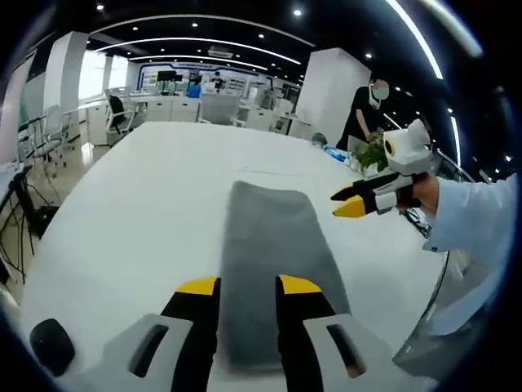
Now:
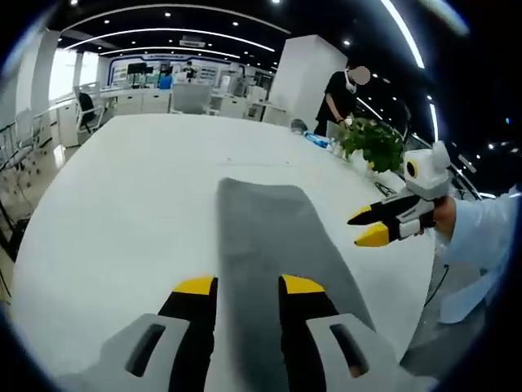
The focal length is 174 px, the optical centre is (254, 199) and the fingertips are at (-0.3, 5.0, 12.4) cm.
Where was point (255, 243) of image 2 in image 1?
[258, 243]
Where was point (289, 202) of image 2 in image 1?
[291, 204]
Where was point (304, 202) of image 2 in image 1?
[305, 205]
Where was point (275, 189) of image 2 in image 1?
[280, 193]
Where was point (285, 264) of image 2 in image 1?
[281, 264]
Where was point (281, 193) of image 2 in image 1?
[286, 196]
